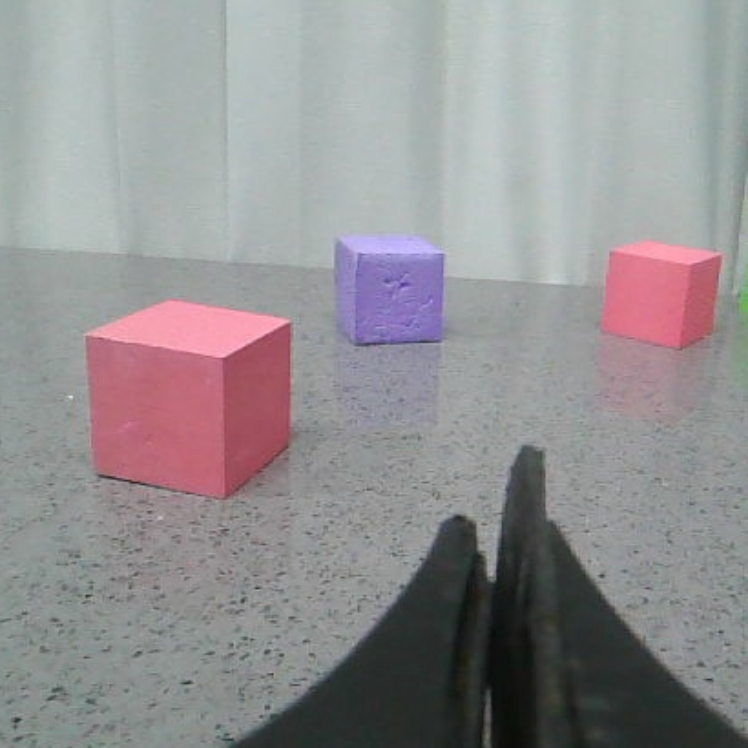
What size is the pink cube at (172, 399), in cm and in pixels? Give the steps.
Physical size ≈ 7.9 cm
Edge pixels: (92, 399), (289, 399)
Size in pixels = 289 - 92 = 197 px
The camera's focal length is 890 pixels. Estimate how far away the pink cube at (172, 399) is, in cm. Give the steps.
Distance from the camera = focal length × physical size / size in pixels = 890 × 7.9 / 197 = 35.7 cm
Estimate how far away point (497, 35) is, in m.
0.729
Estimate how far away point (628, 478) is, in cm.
40.7
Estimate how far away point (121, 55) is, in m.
0.724
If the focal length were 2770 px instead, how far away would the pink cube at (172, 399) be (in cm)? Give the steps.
Distance from the camera = focal length × physical size / size in pixels = 2770 × 7.9 / 197 = 111.1 cm
